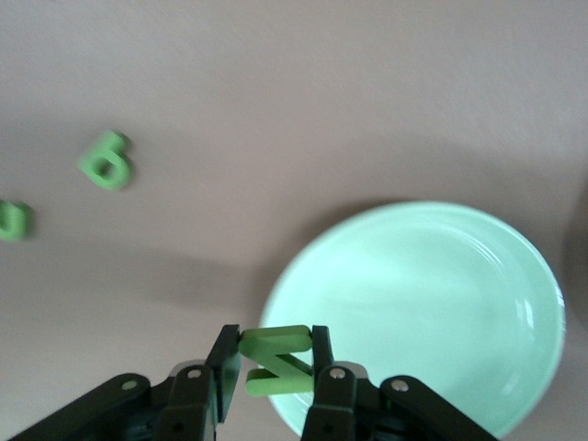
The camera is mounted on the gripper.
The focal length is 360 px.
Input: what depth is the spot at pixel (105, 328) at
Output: 25.1 centimetres
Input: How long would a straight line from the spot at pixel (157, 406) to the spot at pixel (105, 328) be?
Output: 17.2 centimetres
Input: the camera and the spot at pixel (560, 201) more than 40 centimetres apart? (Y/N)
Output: N
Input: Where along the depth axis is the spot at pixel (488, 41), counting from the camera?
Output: 20.9 centimetres
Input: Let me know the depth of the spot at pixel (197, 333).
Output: 25.4 centimetres
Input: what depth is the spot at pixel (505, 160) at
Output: 22.7 centimetres
